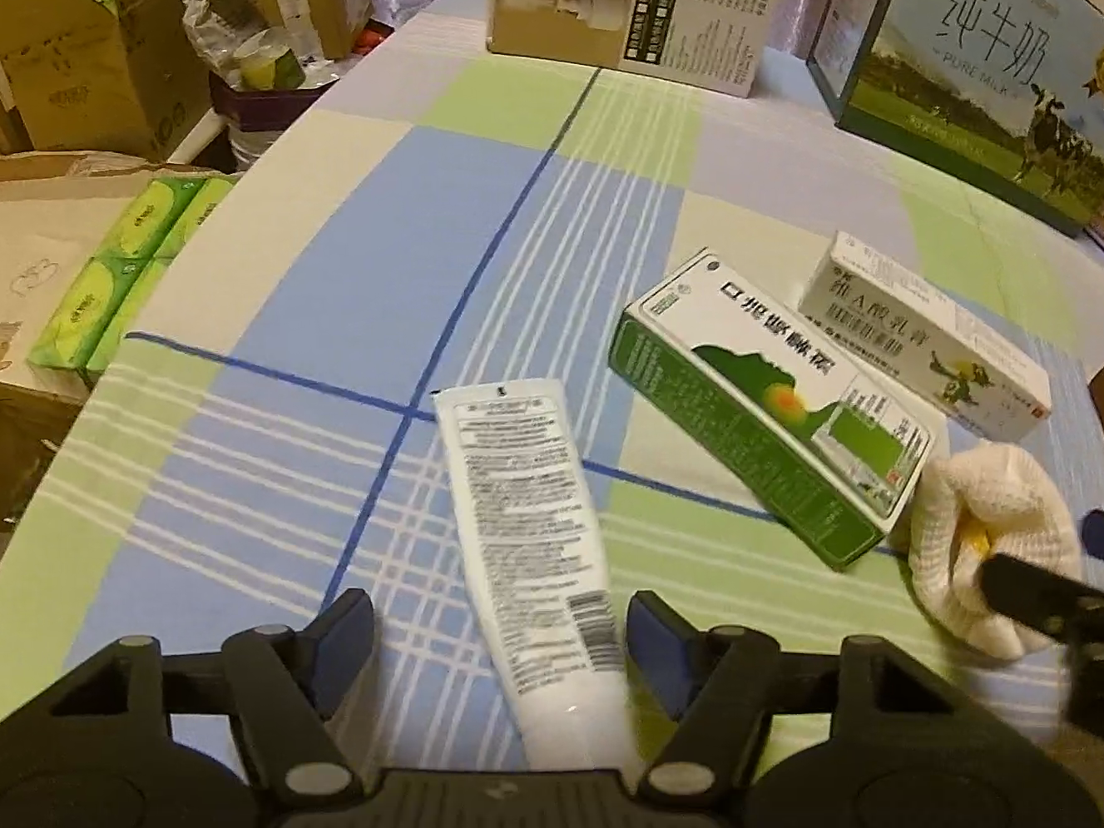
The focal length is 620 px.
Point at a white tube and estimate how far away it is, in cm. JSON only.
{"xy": [533, 555], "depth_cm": 18.5}
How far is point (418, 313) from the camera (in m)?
0.23
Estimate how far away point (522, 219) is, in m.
0.26
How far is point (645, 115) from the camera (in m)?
0.32
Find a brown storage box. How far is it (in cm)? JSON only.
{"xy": [94, 78], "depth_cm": 62.4}
